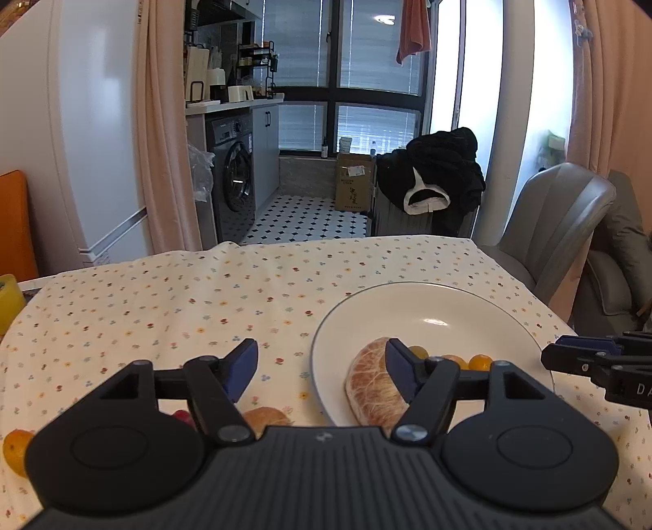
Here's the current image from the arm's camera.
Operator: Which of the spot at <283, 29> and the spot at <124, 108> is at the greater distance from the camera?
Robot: It's the spot at <283, 29>.
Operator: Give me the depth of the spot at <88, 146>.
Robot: About 61.8cm from the camera.
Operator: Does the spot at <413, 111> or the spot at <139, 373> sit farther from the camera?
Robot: the spot at <413, 111>
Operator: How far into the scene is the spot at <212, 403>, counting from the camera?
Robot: Depth: 7.1cm.
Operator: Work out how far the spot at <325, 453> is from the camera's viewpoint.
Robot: About 5.2cm from the camera.
